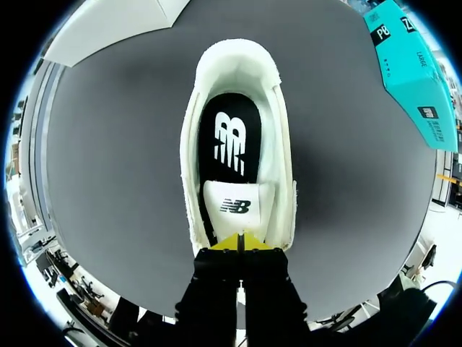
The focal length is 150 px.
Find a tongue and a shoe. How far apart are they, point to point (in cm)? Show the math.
Tongue: pixel (240, 209), depth ≈ 10.6 cm
Shoe: pixel (236, 160), depth ≈ 14.3 cm
Gap across the image ≈ 3.9 cm
Depth gap = 14.3 - 10.6 = 3.7 cm
Distance = √(gap across the image² + depth gap²) = √(3.9² + 3.7²) = 5.4 cm
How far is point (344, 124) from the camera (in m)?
0.178
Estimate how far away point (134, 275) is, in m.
0.223
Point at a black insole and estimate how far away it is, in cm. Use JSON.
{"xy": [229, 126], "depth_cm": 13.5}
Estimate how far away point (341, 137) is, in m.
0.181
